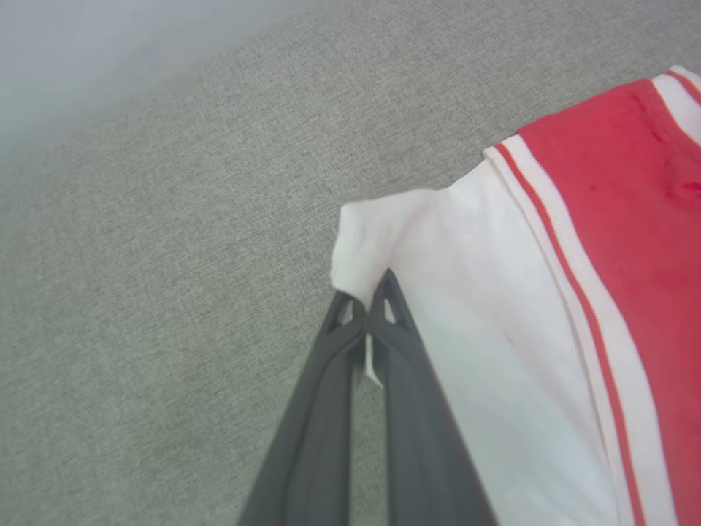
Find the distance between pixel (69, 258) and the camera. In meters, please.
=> 0.189 m.
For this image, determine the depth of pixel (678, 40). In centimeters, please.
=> 16.0 cm.
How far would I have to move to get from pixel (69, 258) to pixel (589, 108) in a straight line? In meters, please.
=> 0.269 m.
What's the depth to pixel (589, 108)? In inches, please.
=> 6.2 in.
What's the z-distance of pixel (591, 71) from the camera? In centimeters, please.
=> 16.4 cm.
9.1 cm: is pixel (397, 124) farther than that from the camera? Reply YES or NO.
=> YES.
